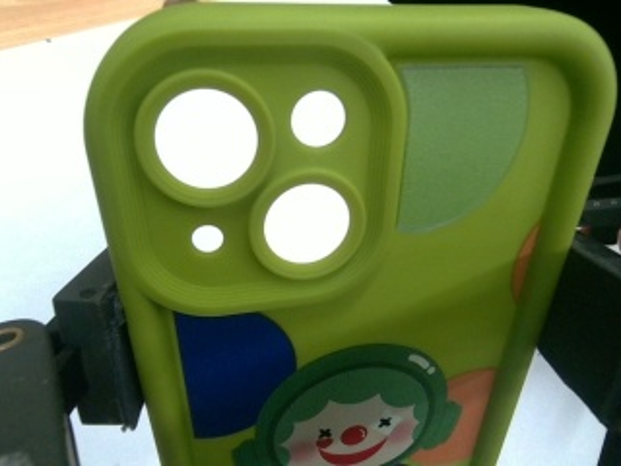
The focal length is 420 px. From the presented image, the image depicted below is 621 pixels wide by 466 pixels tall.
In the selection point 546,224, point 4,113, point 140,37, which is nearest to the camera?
point 140,37

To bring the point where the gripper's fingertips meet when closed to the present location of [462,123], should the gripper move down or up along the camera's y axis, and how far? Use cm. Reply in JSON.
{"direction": "up", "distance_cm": 1.7}

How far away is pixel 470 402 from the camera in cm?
8.3

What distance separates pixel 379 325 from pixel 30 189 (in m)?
0.264

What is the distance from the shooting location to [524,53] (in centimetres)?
5.6

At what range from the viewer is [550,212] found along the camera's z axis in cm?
6.7

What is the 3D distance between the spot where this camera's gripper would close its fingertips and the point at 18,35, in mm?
355

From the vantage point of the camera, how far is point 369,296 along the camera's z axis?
6.7 centimetres

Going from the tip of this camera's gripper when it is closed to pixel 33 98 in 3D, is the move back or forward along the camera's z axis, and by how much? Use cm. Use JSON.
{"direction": "forward", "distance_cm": 17.5}

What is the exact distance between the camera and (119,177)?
5.2 cm

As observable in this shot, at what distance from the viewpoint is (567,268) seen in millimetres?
73

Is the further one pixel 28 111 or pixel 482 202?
pixel 28 111

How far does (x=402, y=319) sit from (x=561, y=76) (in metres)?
0.042

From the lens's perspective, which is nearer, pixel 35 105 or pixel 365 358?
pixel 365 358

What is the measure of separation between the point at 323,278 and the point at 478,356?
3.6cm

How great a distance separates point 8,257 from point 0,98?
12.2cm

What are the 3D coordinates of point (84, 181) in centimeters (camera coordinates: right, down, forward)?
(-14.7, -3.3, 26.9)

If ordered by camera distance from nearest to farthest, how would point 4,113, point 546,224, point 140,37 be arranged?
point 140,37 < point 546,224 < point 4,113

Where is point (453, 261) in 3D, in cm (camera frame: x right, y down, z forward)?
(2.3, 0.4, 6.7)

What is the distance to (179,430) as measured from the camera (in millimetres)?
73

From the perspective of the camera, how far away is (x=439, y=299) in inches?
2.76

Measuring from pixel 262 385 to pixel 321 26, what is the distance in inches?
2.17

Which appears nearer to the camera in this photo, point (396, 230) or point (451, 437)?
point (396, 230)

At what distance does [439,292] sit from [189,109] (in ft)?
0.155

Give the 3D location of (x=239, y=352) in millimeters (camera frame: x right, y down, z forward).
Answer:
(-11, 19, 67)

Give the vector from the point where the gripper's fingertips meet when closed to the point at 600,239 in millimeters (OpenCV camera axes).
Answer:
(219, 3, 220)

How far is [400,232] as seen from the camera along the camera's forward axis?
0.207ft
